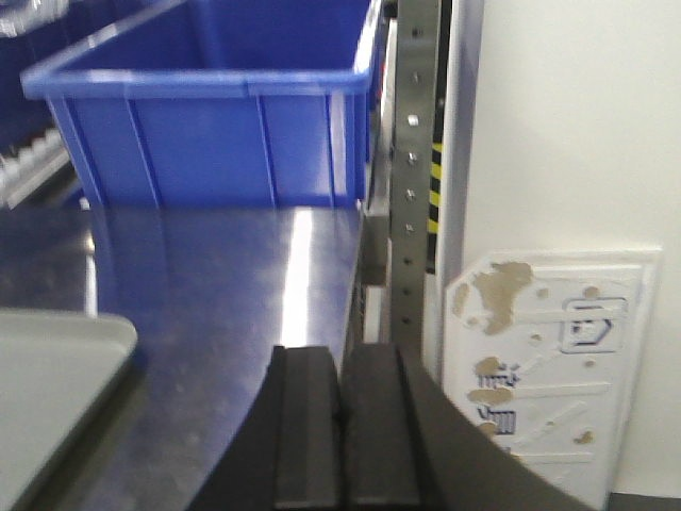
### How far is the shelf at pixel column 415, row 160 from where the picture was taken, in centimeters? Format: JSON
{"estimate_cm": 66.6}

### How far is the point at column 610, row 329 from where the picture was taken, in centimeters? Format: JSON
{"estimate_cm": 82.2}

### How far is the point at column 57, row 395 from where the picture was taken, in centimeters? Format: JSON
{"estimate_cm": 32.2}

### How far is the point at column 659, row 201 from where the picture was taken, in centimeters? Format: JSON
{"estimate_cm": 76.0}

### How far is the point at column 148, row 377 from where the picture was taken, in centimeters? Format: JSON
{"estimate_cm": 33.8}

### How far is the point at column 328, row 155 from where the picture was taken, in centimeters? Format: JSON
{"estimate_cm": 56.1}

